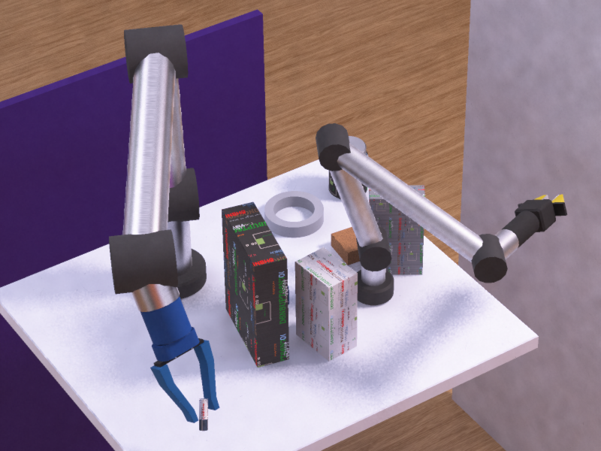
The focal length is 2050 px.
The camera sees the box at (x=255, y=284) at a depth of 11ft.
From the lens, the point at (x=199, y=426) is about 11ft away.
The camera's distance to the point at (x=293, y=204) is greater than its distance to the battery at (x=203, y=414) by 2ft.
